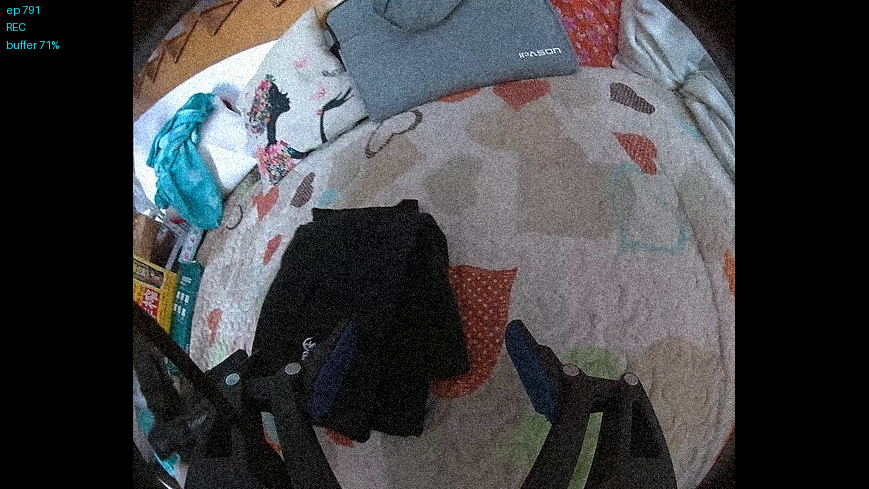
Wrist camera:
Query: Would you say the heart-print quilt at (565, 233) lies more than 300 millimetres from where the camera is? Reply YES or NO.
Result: NO
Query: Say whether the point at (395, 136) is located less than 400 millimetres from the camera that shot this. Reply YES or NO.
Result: YES
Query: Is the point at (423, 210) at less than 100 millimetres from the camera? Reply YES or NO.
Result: NO
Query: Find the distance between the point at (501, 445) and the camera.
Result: 101 millimetres
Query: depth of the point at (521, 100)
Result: 234 millimetres
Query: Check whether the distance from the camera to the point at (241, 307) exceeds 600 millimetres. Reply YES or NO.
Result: NO
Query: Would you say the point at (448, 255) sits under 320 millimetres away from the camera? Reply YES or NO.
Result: YES
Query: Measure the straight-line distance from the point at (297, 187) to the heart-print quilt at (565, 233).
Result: 459 millimetres
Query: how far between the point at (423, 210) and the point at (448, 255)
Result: 56 millimetres
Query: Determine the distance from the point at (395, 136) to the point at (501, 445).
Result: 373 millimetres
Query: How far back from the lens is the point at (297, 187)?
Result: 396 millimetres
